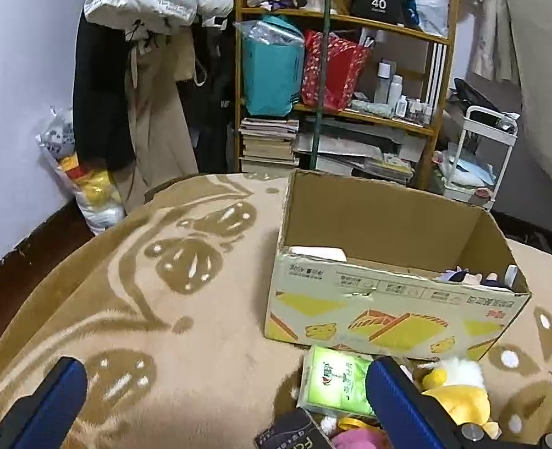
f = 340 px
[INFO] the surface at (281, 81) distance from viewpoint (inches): 39.4
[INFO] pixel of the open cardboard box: (396, 311)
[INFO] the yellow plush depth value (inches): 8.0
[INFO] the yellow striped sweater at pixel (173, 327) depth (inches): no yellow striped sweater visible
